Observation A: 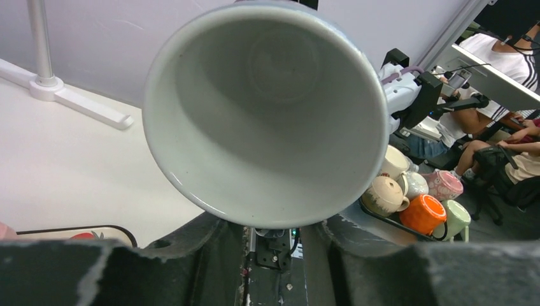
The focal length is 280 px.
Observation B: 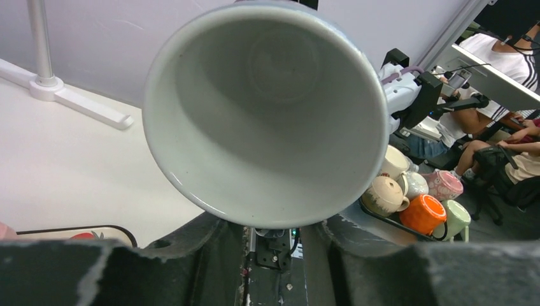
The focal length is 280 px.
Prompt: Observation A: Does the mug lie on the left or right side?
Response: right

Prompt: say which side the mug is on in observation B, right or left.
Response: right

